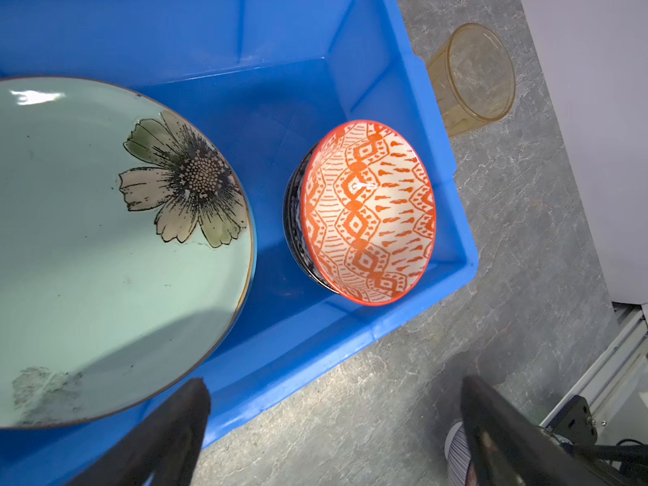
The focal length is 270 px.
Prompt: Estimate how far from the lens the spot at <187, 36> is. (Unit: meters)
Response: 0.194

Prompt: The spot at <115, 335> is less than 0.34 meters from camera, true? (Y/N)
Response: Y

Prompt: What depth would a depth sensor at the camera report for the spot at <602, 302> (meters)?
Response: 0.437

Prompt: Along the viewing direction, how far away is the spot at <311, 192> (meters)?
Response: 0.205

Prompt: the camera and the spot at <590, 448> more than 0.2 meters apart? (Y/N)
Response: Y

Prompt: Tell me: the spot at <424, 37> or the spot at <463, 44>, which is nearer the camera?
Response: spot at <463, 44>

